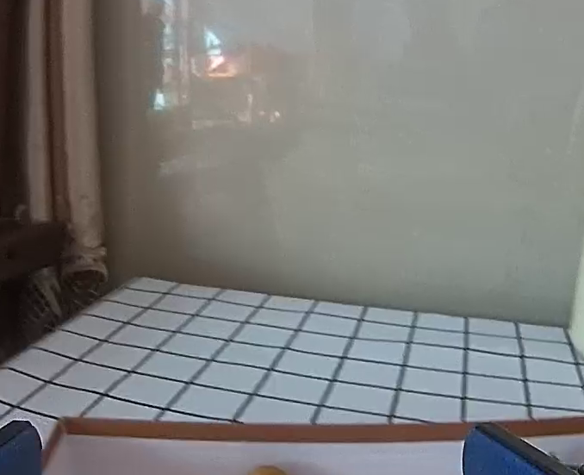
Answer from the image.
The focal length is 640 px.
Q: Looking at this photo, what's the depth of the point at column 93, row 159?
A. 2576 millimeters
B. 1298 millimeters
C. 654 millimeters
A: C.
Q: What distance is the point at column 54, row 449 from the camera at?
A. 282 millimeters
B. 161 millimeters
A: A.
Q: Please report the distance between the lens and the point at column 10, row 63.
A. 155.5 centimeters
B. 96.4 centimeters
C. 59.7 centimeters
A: C.
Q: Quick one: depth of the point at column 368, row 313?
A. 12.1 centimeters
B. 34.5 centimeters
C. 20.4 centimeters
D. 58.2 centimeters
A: D.
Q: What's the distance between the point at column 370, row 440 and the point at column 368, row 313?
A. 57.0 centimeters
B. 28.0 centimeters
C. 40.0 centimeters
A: B.
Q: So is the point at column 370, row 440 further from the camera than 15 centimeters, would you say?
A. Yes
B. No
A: A.
